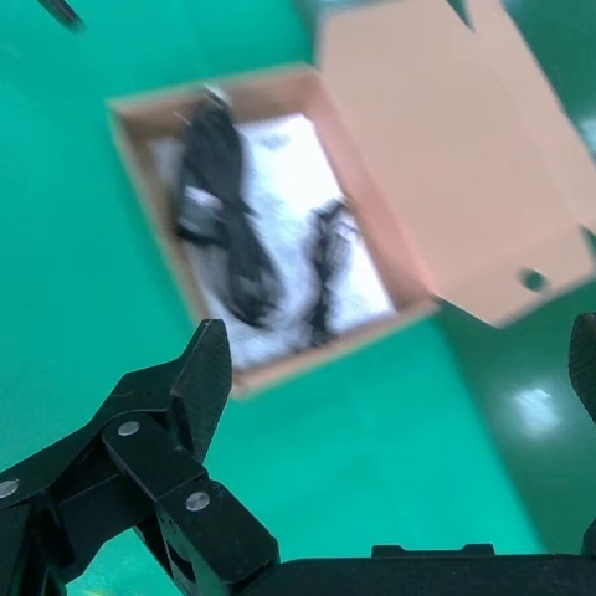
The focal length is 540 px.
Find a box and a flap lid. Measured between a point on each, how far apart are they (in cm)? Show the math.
Box: pixel (476, 189), depth ≈ 48.9 cm
Flap lid: pixel (425, 99), depth ≈ 50.2 cm
Difference in the image plane ≈ 9.7 cm
Depth difference = 50.2 - 48.9 = 1.3 cm
Distance = √(difference in the image plane² + depth difference²) = √(9.7² + 1.3²) = 9.8 cm
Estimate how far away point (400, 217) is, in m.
0.45
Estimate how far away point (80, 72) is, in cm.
46.7
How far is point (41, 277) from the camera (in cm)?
40.5
